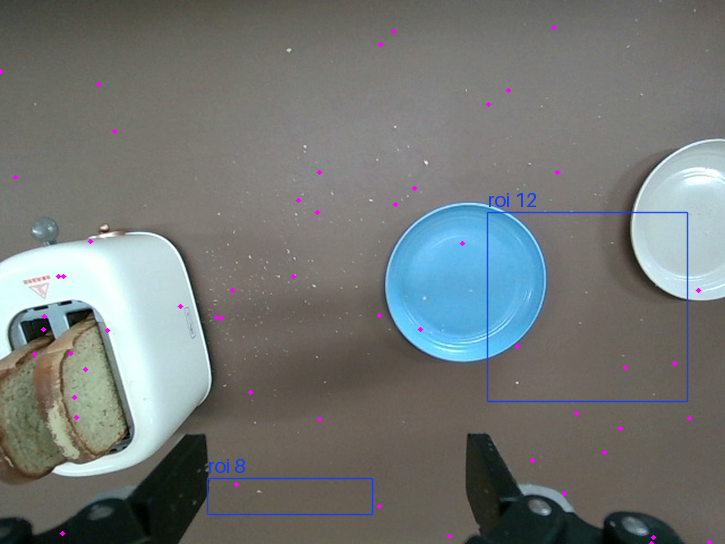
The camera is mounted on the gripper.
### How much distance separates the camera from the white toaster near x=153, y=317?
Close to 0.428 m.

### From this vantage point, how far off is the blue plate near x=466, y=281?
Estimated at 0.553 m.

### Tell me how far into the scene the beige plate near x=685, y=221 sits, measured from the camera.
Maybe 0.547 m.

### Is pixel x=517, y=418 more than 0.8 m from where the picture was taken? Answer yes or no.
No.

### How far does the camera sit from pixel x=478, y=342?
0.560 m from the camera.

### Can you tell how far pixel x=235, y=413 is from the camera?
Its depth is about 0.578 m.

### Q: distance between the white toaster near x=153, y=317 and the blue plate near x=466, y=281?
They're about 0.358 m apart.

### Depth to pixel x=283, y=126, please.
Maybe 0.524 m.

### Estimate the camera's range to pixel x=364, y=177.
Maybe 0.537 m.

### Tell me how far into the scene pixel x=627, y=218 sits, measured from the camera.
0.554 m or so.

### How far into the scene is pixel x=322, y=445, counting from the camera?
Pixel x=322, y=445 sits about 0.589 m away.

